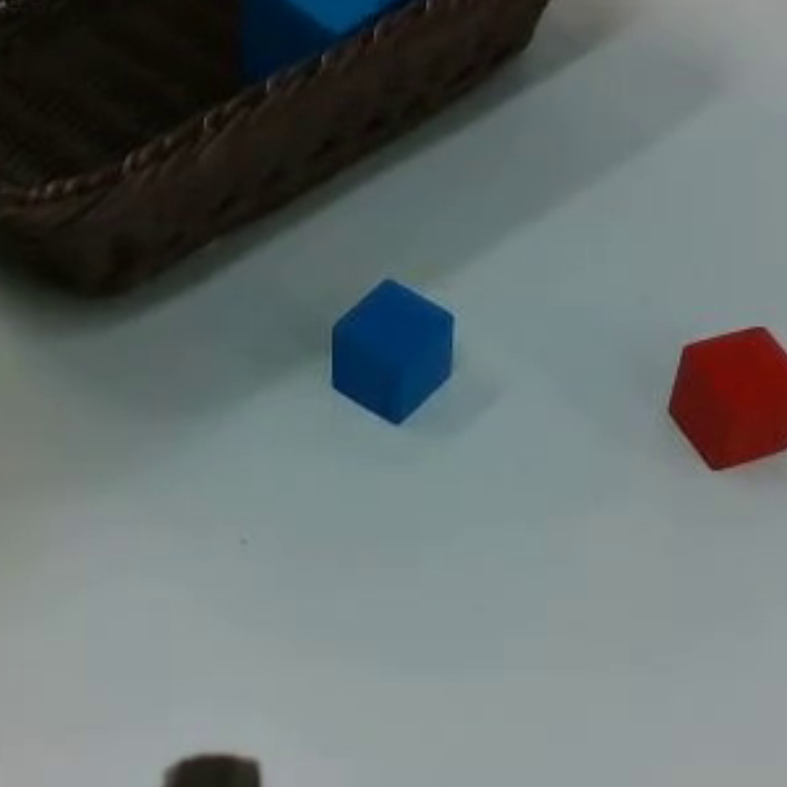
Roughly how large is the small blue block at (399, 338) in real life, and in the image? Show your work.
Real size ≈ 4.0 cm
Edge pixels: (360, 404), (423, 299)
Apparent size = √((423 - 360)² + (404 - 299)²) = 122 px
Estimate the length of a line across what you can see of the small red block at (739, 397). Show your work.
Real size ≈ 4.0 cm
Edge pixels: (722, 334), (757, 457)
Apparent size = √((757 - 722)² + (457 - 334)²) = 128 px
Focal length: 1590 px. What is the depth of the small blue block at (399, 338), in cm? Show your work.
Depth = focal length · real size / apparent size = 1590 · 4.0 / 122 = 52.1 cm
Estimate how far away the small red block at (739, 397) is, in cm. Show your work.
Depth = focal length · real size / apparent size = 1590 · 4.0 / 128 = 49.7 cm
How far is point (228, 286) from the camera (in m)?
0.560
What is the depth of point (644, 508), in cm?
49.1
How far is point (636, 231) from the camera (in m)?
0.574
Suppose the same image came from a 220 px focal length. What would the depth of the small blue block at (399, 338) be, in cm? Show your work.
Depth = focal length · real size / apparent size = 220 · 4.0 / 122 = 7.2 cm
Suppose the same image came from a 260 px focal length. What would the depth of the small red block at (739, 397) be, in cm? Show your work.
Depth = focal length · real size / apparent size = 260 · 4.0 / 128 = 8.1 cm
